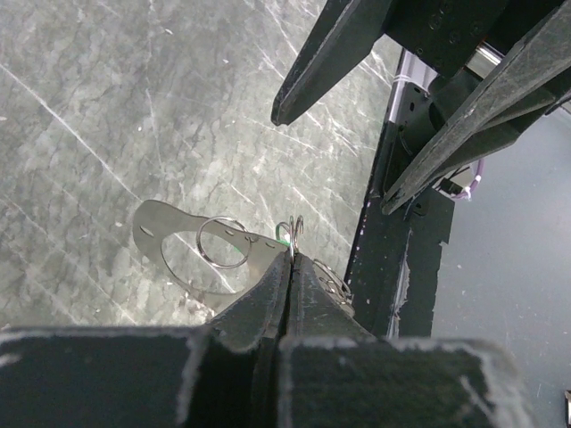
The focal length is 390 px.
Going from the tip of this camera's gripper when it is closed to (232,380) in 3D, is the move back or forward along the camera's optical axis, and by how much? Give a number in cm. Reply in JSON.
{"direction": "back", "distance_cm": 10.4}

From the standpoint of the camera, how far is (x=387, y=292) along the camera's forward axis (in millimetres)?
422

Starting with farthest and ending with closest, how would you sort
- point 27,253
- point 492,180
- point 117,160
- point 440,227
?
1. point 492,180
2. point 440,227
3. point 117,160
4. point 27,253

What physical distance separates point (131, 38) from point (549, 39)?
41.1cm

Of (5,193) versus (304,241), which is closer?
(5,193)

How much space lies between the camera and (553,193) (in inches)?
23.65

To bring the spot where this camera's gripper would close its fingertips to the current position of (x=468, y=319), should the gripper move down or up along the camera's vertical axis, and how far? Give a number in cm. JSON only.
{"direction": "down", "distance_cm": 11.0}

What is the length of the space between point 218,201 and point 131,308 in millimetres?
125

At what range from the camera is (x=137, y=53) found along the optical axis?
1.346 feet

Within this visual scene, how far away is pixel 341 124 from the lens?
1.577 feet

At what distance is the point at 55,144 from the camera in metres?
0.351

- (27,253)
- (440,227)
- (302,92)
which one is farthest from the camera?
(440,227)

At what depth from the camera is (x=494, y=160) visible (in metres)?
0.567

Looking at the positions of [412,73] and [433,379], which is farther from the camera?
[412,73]

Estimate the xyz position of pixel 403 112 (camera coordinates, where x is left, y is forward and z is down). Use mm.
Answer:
(-162, 516, -138)

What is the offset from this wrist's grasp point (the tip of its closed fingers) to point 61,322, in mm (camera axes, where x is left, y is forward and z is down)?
(178, 159, 66)

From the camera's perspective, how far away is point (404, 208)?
18.50 inches

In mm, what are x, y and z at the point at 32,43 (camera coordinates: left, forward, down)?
(235, 373, -160)

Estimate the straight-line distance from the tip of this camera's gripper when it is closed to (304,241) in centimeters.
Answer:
26.0

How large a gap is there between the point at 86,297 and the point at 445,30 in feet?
1.033

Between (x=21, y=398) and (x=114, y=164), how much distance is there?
363 millimetres

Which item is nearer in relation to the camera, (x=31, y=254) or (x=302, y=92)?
(x=302, y=92)

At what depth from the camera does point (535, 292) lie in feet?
1.674

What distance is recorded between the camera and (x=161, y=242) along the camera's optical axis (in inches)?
14.00

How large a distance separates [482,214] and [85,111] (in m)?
0.494

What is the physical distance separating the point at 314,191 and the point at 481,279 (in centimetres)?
24.9

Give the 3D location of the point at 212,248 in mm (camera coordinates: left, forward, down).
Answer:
(68, 369, 32)
